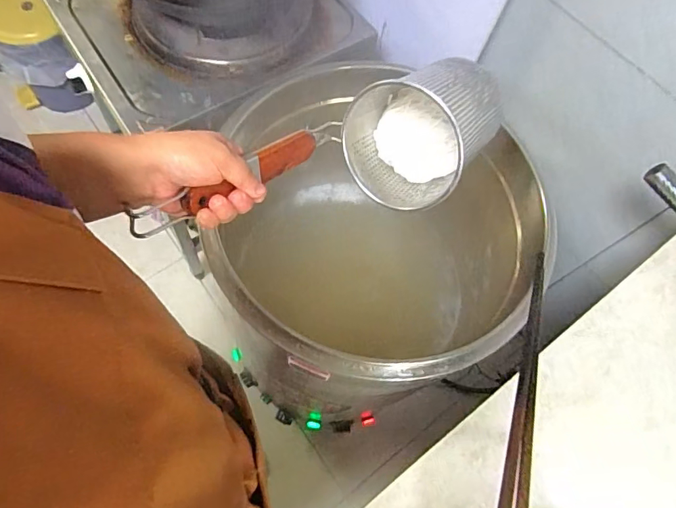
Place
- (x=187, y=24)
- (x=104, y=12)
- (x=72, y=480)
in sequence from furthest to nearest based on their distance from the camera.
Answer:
(x=104, y=12), (x=187, y=24), (x=72, y=480)

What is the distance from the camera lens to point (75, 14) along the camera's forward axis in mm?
910

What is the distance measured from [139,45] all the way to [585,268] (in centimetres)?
102.1

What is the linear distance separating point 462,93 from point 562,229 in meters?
0.73

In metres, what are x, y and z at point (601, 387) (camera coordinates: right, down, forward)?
(0.344, 0.174, 0.637)

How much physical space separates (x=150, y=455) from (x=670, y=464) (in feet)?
2.19

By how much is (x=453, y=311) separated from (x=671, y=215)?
0.40 metres

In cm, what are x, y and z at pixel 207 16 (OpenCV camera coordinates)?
(-23.0, -41.5, 81.3)

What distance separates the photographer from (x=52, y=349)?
161mm

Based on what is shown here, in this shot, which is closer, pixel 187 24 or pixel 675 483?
pixel 675 483

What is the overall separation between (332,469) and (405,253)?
668 mm

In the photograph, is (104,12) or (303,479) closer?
(104,12)

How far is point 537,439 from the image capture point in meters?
0.61

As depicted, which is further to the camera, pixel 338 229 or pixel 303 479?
pixel 303 479

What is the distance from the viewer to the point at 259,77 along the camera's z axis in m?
0.87

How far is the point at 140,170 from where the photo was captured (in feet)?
1.11

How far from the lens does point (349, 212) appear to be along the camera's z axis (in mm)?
1025

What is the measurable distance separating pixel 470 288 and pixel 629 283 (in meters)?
0.30

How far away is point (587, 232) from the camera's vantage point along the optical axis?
3.367 ft

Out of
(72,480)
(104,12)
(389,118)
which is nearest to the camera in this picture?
(72,480)

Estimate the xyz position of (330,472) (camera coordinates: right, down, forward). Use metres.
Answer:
(-0.021, 0.590, 1.278)

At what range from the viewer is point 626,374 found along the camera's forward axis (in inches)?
25.43

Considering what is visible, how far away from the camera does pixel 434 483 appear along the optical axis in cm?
57.7
